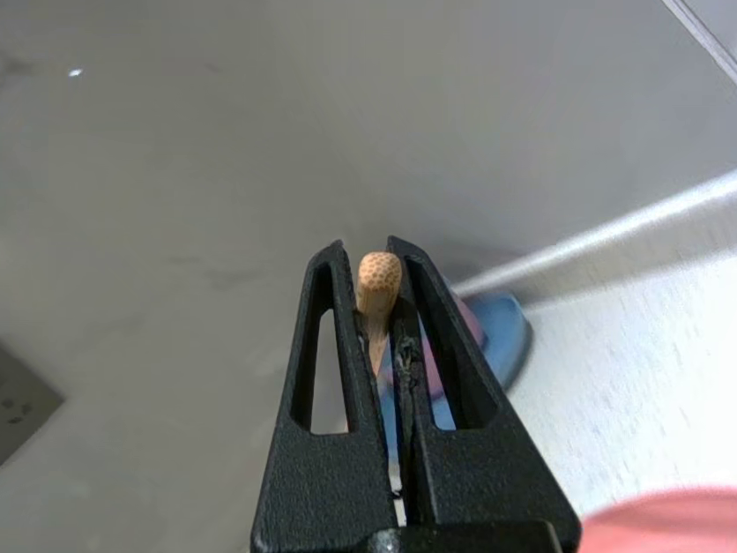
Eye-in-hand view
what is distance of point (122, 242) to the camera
Looks like 55.8 cm.
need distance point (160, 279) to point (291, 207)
Around 16.7 cm.
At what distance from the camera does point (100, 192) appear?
Roughly 55.7 cm.
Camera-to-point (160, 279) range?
I'd estimate 56.8 cm.
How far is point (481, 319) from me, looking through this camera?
Its depth is about 55.2 cm.
